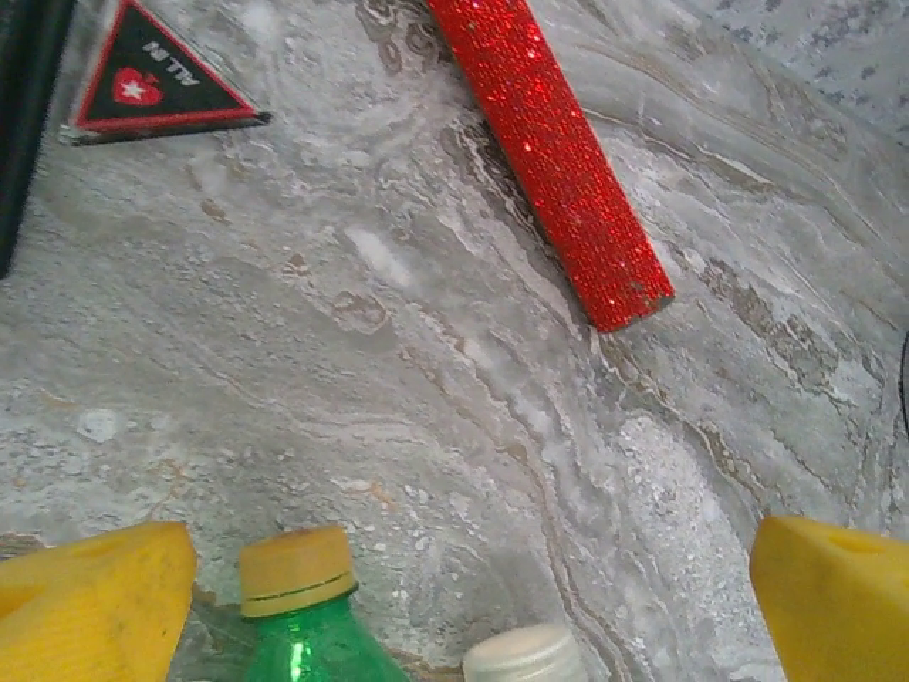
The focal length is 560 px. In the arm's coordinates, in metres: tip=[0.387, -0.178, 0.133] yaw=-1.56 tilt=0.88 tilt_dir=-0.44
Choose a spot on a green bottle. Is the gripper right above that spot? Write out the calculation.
Green bottle: at (298, 583)
Where the gripper would land: (344, 541)
Offset right in the picture ~ -0.012 m
Offset up in the picture ~ -0.010 m
Picture right, in the arm's axes = (cos(yaw), sin(yaw)) = (cos(-1.56), sin(-1.56)) = (0.011, -1.000)
Picture up, in the arm's axes = (-sin(yaw), cos(yaw)) = (1.000, 0.011)
Move = offset right * picture right + offset up * picture up = -0.012 * (0.011, -1.000) + (-0.010) * (1.000, 0.011) = (-0.010, 0.012) m
New position = tip + move = (0.387, -0.178) + (-0.010, 0.012) = (0.377, -0.166) m
Distance to move = sqrt((-0.010)**2 + 0.012**2) = 0.016 m
Lined up (within 0.02 m)? 0.016 < 0.02, so yes
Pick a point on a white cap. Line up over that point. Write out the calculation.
White cap: at (537, 652)
Where the gripper would land: (344, 541)
Offset right in the picture ~ 0.067 m
Offset up in the picture ~ -0.034 m
Picture right, in the arm's axes = (cos(yaw), sin(yaw)) = (cos(-1.56), sin(-1.56)) = (0.011, -1.000)
Picture up, in the arm's axes = (-sin(yaw), cos(yaw)) = (1.000, 0.011)
Move = offset right * picture right + offset up * picture up = 0.067 * (0.011, -1.000) + (-0.034) * (1.000, 0.011) = (-0.033, -0.067) m
New position = tip + move = (0.387, -0.178) + (-0.033, -0.067) = (0.354, -0.245) m
Distance to move = sqrt((-0.033)**2 + (-0.067)**2) = 0.075 m
Lined up to begin with (within 0.02 m)? 0.075 >= 0.02, so no
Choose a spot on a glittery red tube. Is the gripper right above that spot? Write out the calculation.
Glittery red tube: at (529, 103)
Where the gripper would land: (344, 541)
Offset right in the picture ~ 0.069 m
Offset up in the picture ~ 0.179 m
Picture right, in the arm's axes = (cos(yaw), sin(yaw)) = (cos(-1.56), sin(-1.56)) = (0.011, -1.000)
Picture up, in the arm's axes = (-sin(yaw), cos(yaw)) = (1.000, 0.011)
Move = offset right * picture right + offset up * picture up = 0.069 * (0.011, -1.000) + 0.179 * (1.000, 0.011) = (0.180, -0.067) m
New position = tip + move = (0.387, -0.178) + (0.180, -0.067) = (0.567, -0.245) m
Distance to move = sqrt(0.180**2 + (-0.067)**2) = 0.192 m
Lined up (within 0.02 m)? 0.192 >= 0.02, so no
